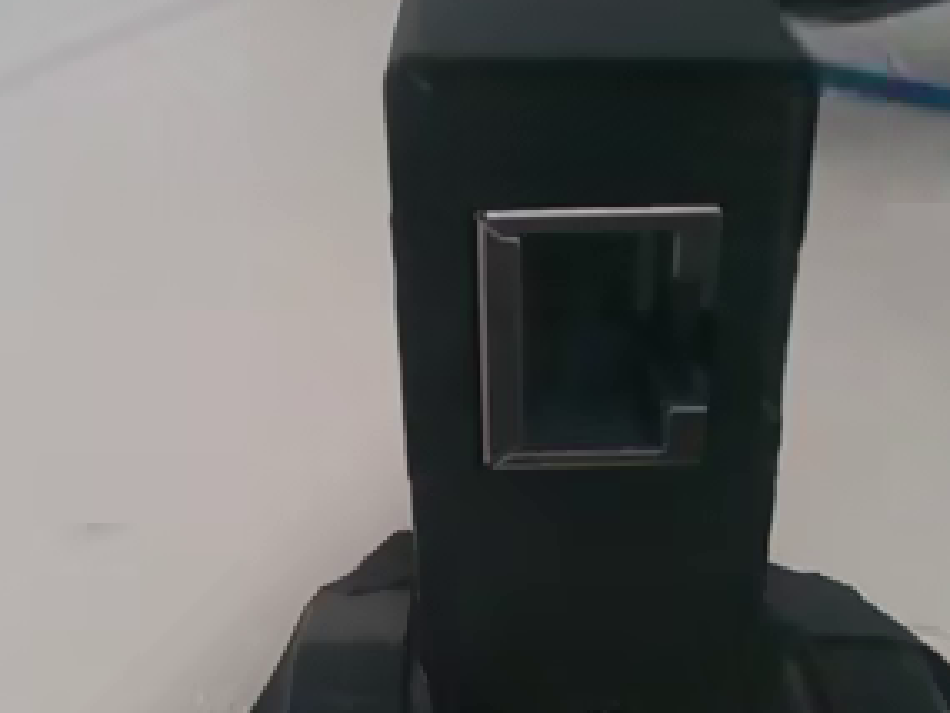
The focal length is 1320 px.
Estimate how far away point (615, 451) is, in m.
0.073
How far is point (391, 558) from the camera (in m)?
0.095
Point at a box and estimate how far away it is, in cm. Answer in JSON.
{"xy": [605, 334], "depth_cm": 7.1}
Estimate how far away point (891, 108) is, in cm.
32.1
